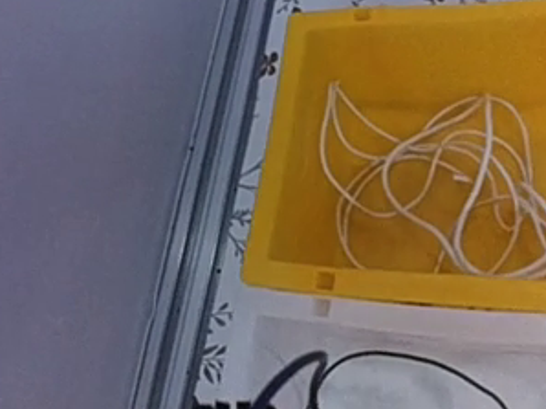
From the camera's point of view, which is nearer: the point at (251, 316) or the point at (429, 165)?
point at (251, 316)
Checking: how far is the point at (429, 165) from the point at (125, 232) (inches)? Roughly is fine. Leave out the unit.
7
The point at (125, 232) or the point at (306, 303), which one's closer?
point at (306, 303)
